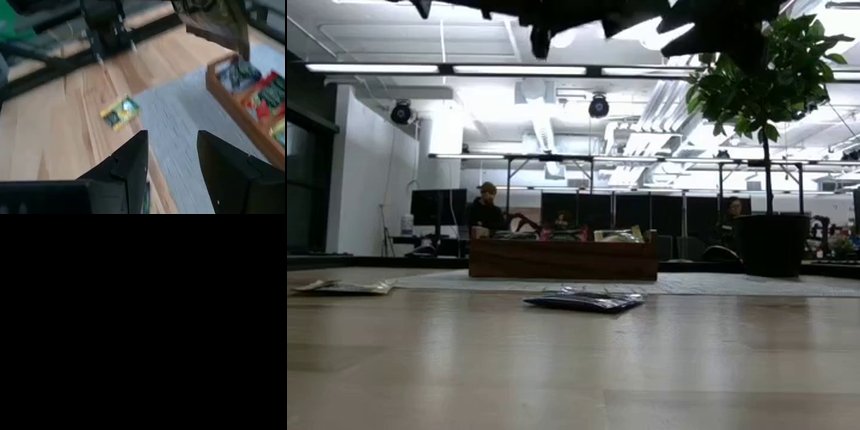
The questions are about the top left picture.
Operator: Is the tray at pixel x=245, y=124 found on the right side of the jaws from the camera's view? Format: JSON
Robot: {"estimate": true}
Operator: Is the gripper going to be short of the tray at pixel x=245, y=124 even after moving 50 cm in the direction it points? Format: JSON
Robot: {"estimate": false}
